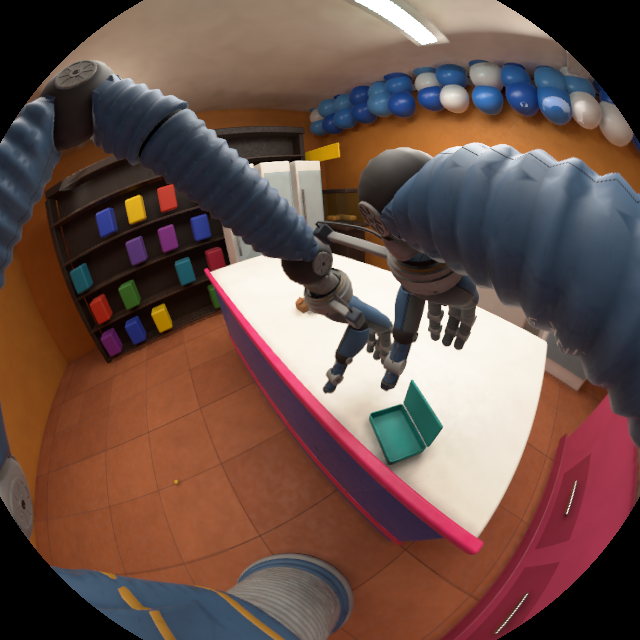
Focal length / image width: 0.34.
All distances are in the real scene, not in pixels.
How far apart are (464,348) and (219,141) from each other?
927 mm

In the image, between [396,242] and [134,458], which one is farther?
[134,458]

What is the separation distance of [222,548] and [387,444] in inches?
51.84

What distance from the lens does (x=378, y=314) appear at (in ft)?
1.421

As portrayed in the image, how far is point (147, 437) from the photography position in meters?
1.330

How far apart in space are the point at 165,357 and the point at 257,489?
2.022m

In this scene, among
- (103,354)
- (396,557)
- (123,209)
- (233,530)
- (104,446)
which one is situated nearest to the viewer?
(396,557)

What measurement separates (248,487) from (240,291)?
50.99 inches

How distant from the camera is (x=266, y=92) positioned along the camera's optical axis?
1996mm

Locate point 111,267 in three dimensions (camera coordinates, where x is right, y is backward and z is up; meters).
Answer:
(-2.809, -1.960, 0.707)

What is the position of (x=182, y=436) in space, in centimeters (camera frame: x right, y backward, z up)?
(-113.7, -139.6, -96.3)

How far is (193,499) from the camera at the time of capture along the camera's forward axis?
96.5cm

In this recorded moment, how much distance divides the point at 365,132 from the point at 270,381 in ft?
13.262

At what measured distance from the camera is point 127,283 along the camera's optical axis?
6.586 ft

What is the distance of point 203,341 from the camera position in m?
2.498

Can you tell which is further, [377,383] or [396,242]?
[377,383]

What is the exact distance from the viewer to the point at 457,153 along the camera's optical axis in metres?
0.069

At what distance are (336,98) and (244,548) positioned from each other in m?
5.373

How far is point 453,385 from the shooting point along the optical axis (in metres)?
0.595

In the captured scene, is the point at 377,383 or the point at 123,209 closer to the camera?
the point at 377,383

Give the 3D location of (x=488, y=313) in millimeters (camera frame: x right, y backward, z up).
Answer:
(870, -906, 34)

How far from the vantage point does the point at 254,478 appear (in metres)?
1.159

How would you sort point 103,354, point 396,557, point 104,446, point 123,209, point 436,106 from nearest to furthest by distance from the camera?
point 396,557 < point 104,446 < point 436,106 < point 123,209 < point 103,354
